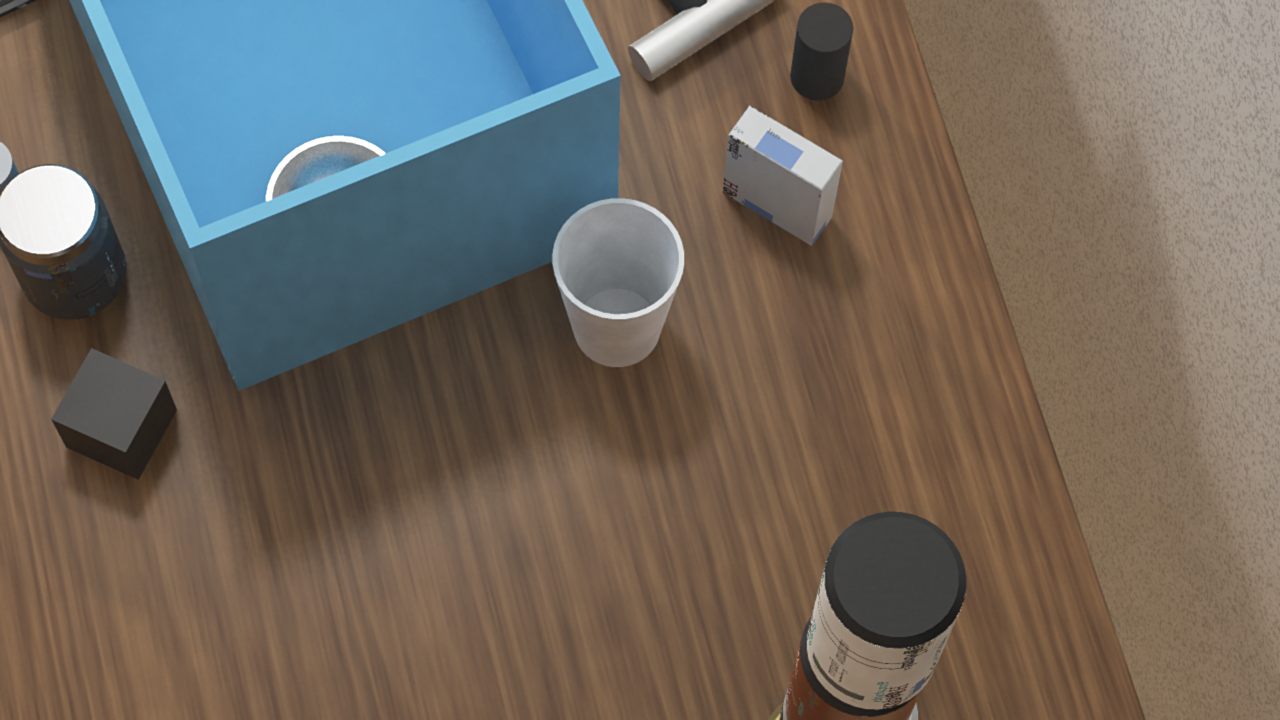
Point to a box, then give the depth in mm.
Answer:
[781,175], 1691 mm

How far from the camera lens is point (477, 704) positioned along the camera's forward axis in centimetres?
164.0

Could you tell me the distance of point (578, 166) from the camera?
1635 mm

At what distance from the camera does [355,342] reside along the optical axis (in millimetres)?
1724

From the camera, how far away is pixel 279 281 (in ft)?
5.233

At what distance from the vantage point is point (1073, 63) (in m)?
1.991

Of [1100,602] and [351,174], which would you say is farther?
[1100,602]

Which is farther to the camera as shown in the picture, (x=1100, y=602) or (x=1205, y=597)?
(x=1205, y=597)

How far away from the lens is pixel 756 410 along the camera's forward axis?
171.2 cm

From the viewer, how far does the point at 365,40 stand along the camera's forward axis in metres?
1.799

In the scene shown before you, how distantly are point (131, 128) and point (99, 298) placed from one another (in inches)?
4.90

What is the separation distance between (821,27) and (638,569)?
0.363 m

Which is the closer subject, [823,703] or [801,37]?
[823,703]

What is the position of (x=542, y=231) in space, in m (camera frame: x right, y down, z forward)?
(-0.060, -0.080, 1.697)

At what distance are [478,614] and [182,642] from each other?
17.9cm

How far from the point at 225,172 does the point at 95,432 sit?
0.690 feet

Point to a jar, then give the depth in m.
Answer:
[60,242], 1.640 m

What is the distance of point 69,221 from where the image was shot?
164.5 centimetres

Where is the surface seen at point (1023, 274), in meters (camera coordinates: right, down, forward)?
(0.318, -0.071, 2.274)
